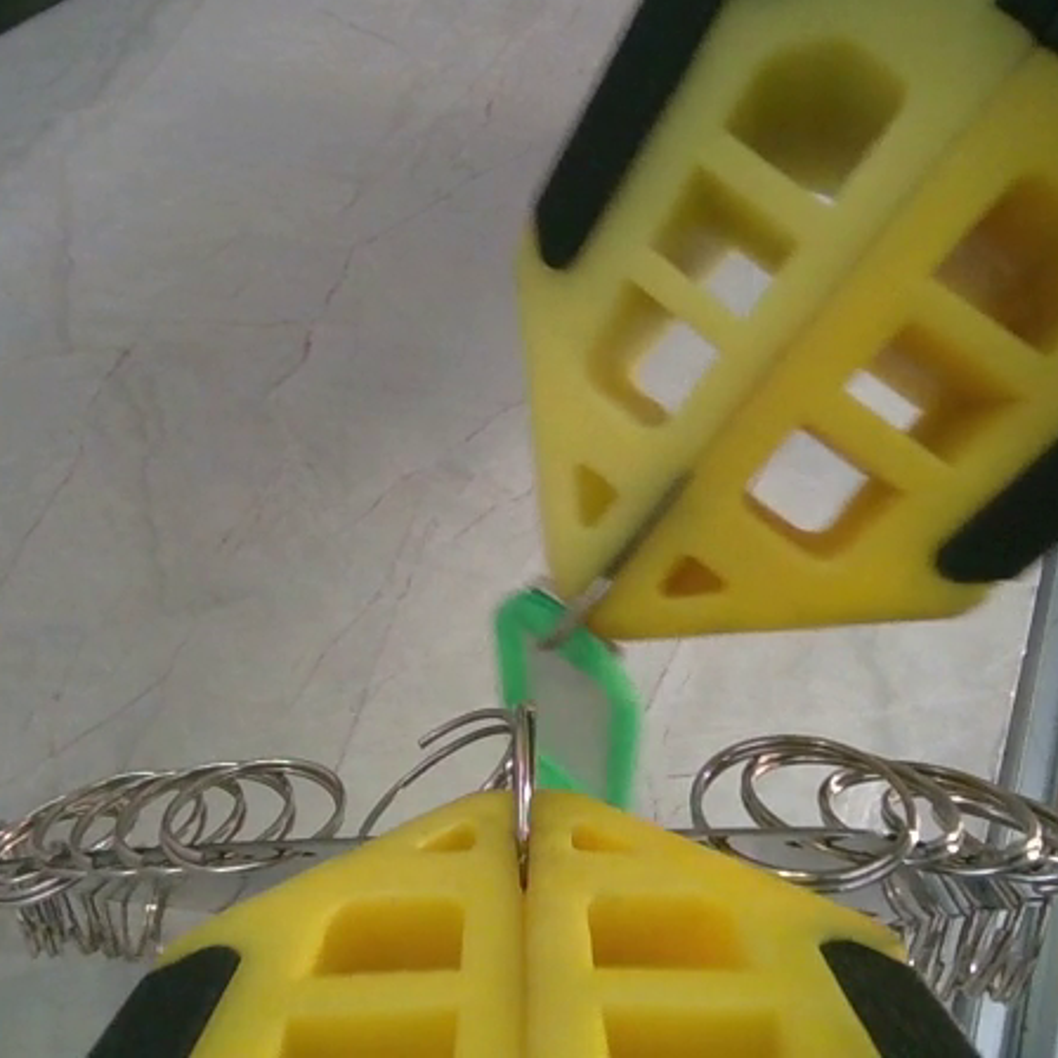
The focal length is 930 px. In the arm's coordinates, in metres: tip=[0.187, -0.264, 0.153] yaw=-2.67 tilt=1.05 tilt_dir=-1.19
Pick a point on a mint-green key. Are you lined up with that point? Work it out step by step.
Mint-green key: at (567, 693)
Spot straight below the gripper: (434, 991)
Error right in the picture ≈ 0.005 m
Error up in the picture ≈ 0.017 m
Picture right, in the arm's axes = (cos(yaw), sin(yaw)) = (cos(-2.67), sin(-2.67)) = (-0.891, -0.454)
Picture up, in the arm's axes = (-sin(yaw), cos(yaw)) = (0.454, -0.891)
Move = error right × picture right + error up × picture up = 0.005 × (-0.891, -0.454) + 0.017 × (0.454, -0.891) = (0.003, -0.017) m
Target = tip + move = (0.187, -0.264) + (0.003, -0.017) = (0.190, -0.281) m
Distance to move = √(0.003² + (-0.017)²) = 0.017 m
Lined up (within 0.02 m)? 0.017 < 0.02, so yes
